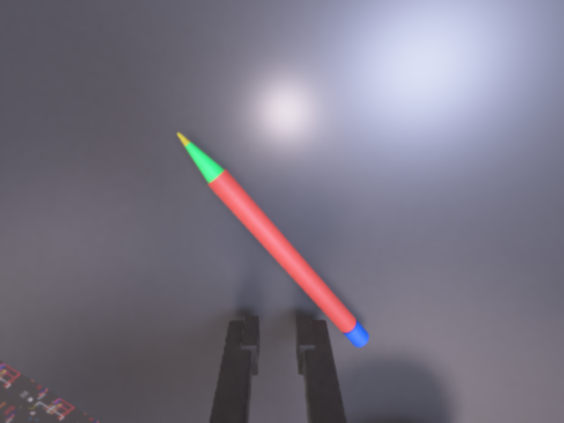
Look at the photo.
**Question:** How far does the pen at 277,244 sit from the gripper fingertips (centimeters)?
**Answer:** 4.3 centimeters.

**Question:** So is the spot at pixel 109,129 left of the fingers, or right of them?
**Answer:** Confirmed: left.

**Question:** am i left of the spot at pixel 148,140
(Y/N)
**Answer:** N.

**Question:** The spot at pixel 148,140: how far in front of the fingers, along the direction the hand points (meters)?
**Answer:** Close to 0.009 meters.

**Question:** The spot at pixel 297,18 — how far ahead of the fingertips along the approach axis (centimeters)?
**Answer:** Roughly 0.9 centimeters.

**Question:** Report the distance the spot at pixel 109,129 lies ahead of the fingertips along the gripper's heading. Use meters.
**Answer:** 0.010 meters along the approach axis.

